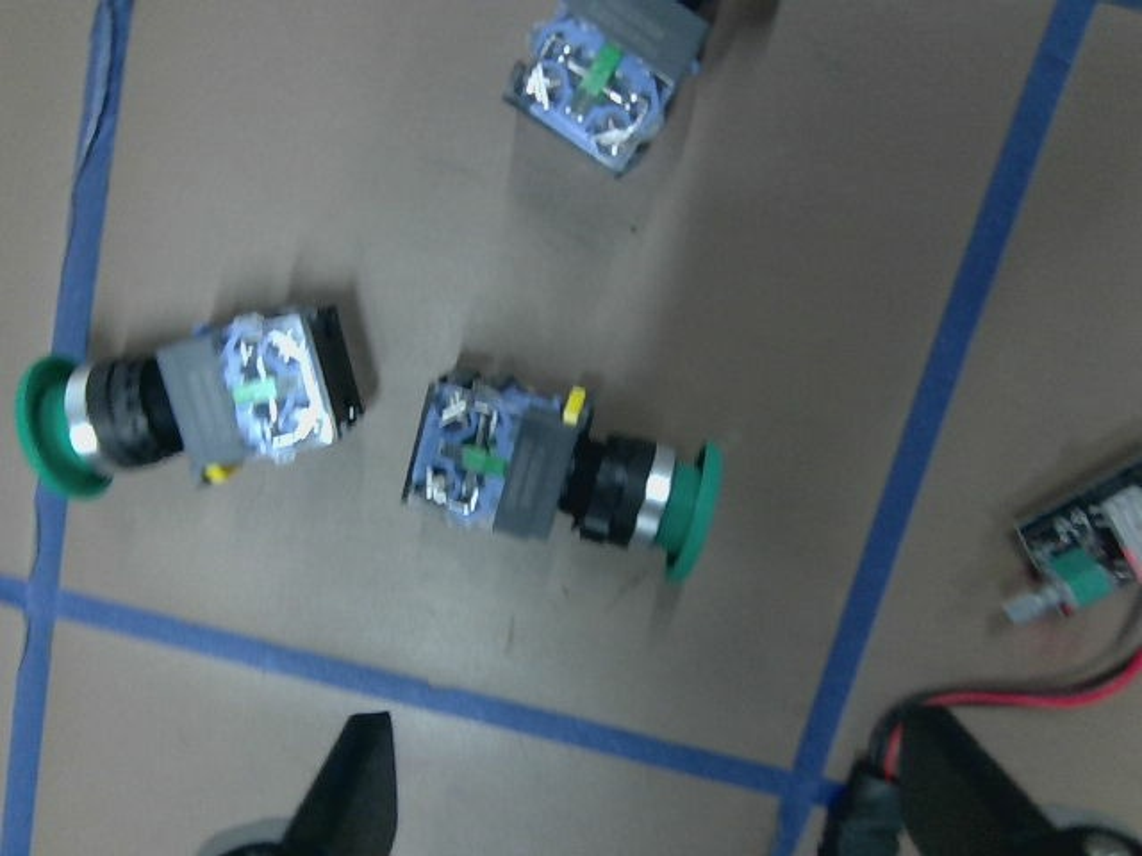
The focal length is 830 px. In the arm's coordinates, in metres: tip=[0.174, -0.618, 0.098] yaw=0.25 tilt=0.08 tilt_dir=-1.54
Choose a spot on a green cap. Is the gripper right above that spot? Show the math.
Green cap: pixel (41, 414)
Where the gripper would land: (624, 567)
Gap right in the image ≈ -0.149 m
Gap up in the image ≈ 0.055 m
Image right, in the arm's axes = (cos(yaw), sin(yaw)) = (cos(0.25), sin(0.25)) = (0.969, 0.247)
Image up, in the arm's axes = (-sin(yaw), cos(yaw)) = (-0.247, 0.969)
Move = gap right × image right + gap up × image up = -0.149 × (0.969, 0.247) + 0.055 × (-0.247, 0.969) = (-0.158, 0.016) m
New position = tip + move = (0.174, -0.618) + (-0.158, 0.016) = (0.016, -0.602) m
Length of the move = √((-0.158)² + 0.016²) = 0.159 m
Lined up (within 0.02 m)? 0.159 ≥ 0.02, so no
